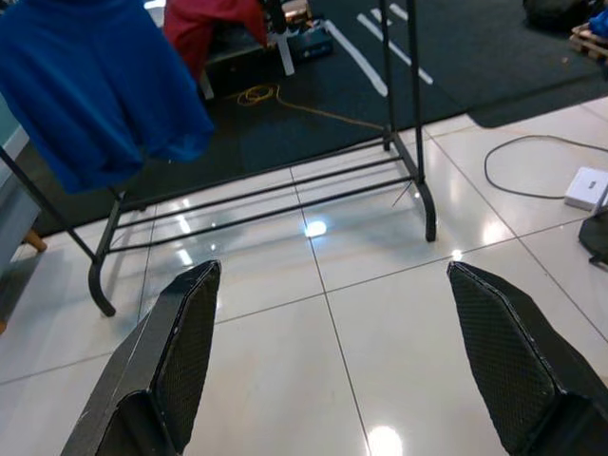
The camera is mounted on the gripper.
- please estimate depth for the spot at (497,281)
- The depth is 3.7 inches.
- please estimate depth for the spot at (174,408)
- The depth is 2.9 inches.
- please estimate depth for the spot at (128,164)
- The depth is 34.9 inches.
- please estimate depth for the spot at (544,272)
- The depth is 35.5 inches.
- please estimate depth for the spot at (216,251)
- The depth is 47.2 inches.
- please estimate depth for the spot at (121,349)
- The depth is 3.0 inches.
